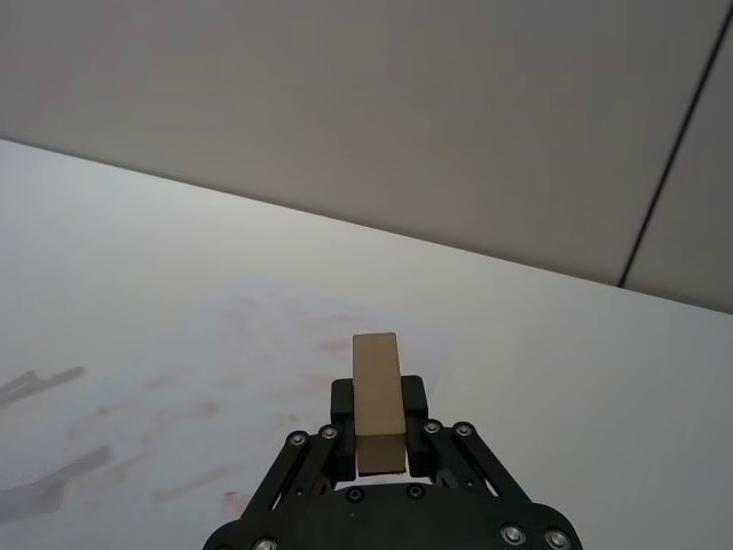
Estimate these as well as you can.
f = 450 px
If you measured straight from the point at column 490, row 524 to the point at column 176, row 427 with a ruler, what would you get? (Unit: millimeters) 241
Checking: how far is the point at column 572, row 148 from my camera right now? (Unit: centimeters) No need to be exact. 38
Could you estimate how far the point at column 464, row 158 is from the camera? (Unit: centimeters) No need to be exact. 43
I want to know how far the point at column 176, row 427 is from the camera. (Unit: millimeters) 286
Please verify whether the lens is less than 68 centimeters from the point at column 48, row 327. Yes
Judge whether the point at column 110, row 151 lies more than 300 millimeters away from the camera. Yes
